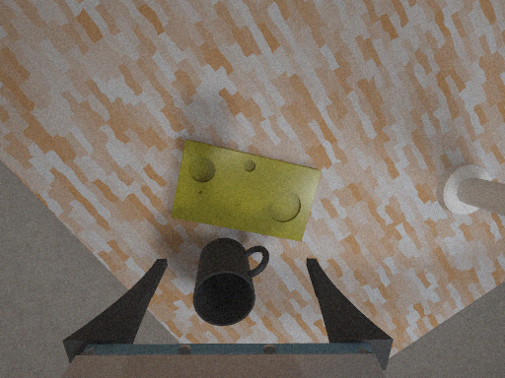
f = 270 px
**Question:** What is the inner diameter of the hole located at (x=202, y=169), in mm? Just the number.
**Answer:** 39

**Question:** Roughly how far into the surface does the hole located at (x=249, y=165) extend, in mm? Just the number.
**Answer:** 13

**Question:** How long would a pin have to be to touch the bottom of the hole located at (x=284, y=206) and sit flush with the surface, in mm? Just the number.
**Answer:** 8

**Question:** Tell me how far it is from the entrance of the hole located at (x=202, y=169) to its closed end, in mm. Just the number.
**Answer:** 14

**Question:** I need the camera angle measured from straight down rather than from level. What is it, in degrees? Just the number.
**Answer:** 14

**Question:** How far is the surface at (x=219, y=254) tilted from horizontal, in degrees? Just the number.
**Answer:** 90

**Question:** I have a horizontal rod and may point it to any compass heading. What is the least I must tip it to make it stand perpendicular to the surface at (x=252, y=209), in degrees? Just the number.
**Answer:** 90

